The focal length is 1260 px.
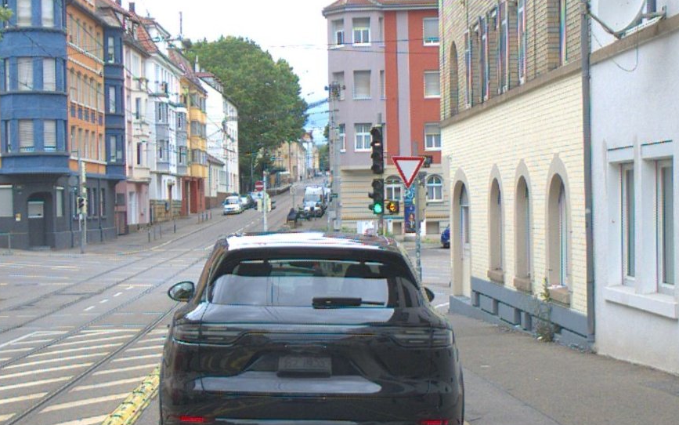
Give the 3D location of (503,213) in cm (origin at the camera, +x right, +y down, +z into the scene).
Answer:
(330, 2, 2564)

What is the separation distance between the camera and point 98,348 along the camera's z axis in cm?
2091

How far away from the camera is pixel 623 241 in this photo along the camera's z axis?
16830 mm

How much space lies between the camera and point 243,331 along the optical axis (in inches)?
293

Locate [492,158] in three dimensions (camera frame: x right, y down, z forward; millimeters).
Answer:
(3091, -1049, 25671)

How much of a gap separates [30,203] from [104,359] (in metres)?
55.2

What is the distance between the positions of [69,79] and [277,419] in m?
72.1

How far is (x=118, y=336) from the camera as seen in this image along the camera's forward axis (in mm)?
23549

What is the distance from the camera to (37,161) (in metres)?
70.4

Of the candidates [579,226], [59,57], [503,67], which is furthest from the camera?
[59,57]

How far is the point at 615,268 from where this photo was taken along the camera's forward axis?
16843 millimetres

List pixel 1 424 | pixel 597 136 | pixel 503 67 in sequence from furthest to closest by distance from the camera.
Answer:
pixel 503 67 → pixel 597 136 → pixel 1 424

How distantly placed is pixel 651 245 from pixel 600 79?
2.84m

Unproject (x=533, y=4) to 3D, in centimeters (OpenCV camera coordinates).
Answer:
(328, -334, 2151)

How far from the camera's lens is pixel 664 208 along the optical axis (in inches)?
603

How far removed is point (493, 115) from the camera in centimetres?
2543

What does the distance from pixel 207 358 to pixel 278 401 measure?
484 millimetres

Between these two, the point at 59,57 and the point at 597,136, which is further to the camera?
the point at 59,57

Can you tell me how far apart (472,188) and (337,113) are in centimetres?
4246

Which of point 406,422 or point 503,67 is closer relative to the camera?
point 406,422

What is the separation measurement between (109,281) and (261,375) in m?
39.5

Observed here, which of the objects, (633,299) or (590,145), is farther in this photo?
(590,145)

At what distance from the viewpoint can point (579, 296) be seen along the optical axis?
18.7 metres
